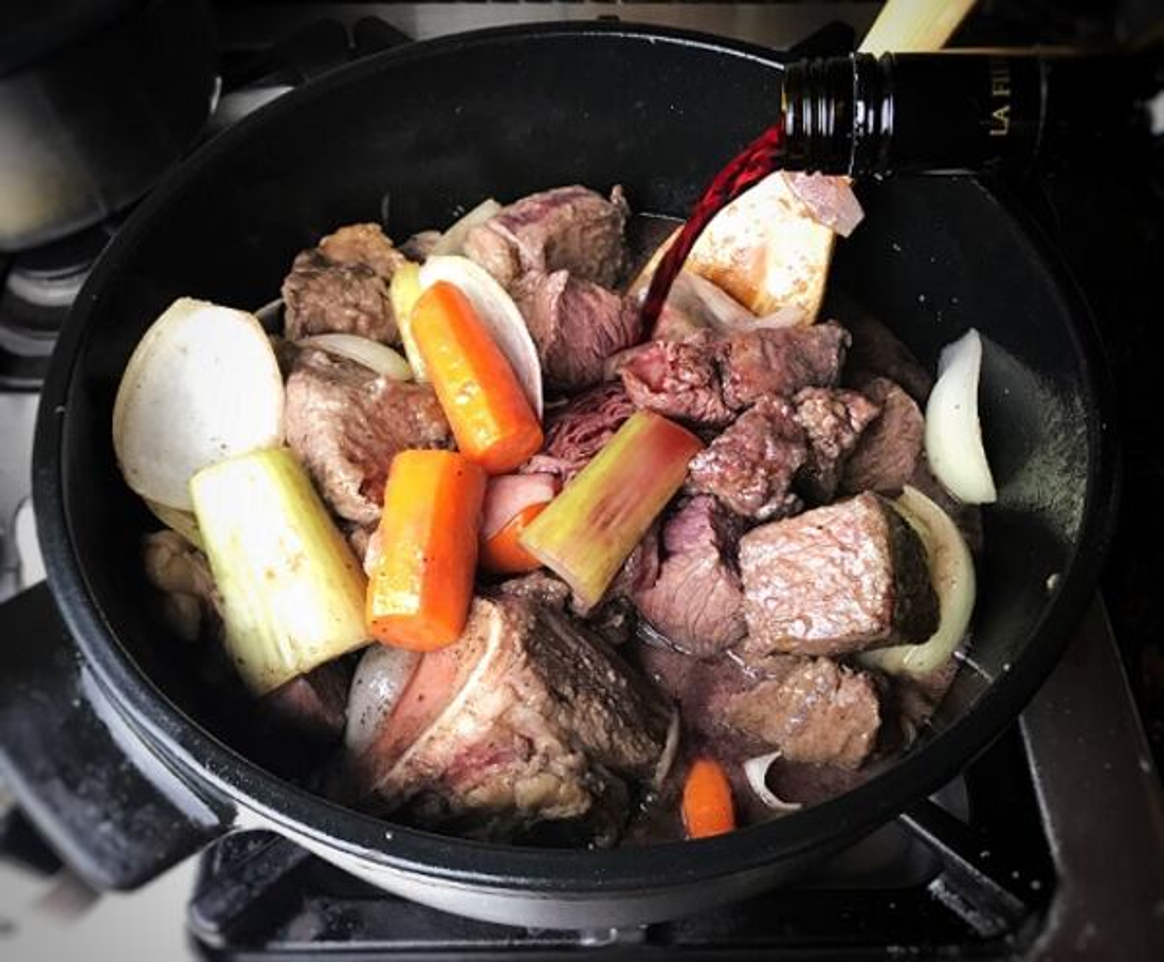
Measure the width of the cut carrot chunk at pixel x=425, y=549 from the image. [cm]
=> About 2.5cm
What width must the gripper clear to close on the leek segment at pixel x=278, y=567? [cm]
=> About 3.6cm
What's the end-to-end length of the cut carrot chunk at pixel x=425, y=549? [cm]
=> About 5.3cm
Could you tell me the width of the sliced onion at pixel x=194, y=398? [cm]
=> About 4.8cm
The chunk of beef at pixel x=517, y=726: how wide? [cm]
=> About 5.8cm
